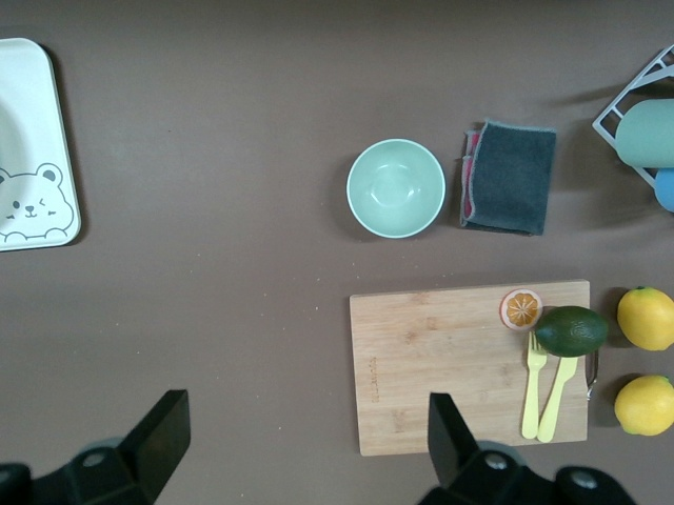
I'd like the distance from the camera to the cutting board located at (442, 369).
around 56.8 cm
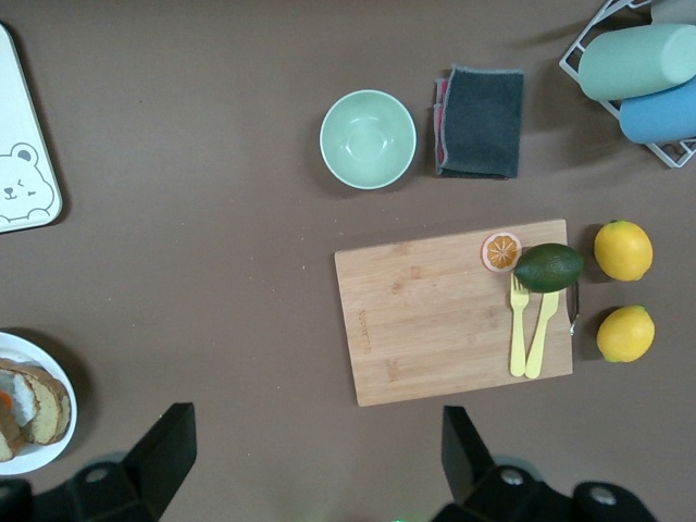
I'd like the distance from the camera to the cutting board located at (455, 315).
around 60.8 cm
